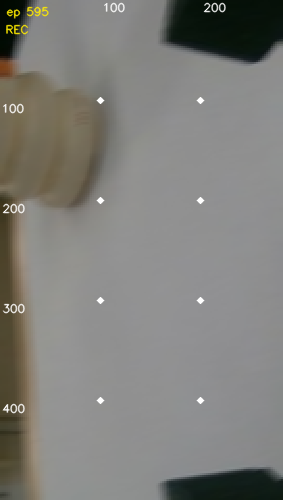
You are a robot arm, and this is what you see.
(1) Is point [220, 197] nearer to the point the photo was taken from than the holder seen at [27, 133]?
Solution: Yep
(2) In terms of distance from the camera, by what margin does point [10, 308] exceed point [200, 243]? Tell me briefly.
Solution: The extra depth of point [10, 308] over point [200, 243] is 145.3 centimeters.
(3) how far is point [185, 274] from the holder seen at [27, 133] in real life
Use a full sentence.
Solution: The 3D distance between the holder seen at [27, 133] and point [185, 274] comes to 18.1 centimeters.
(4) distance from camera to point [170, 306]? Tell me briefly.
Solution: The distance between the lens and point [170, 306] is 24.2 centimeters.
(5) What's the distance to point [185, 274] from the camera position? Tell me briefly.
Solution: The camera depth at point [185, 274] is 23.6 centimeters.
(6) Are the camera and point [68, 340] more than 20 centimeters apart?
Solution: Yep
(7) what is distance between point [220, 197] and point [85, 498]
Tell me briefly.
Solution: Between point [220, 197] and point [85, 498], the distance is 23.9 centimeters.
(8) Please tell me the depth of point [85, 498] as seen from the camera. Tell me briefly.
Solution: In camera coordinates, point [85, 498] has a depth of 29.2 centimeters.
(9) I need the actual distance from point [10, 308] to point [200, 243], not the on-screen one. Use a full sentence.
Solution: The vector from point [10, 308] to point [200, 243] has a length of 157.3 centimeters.
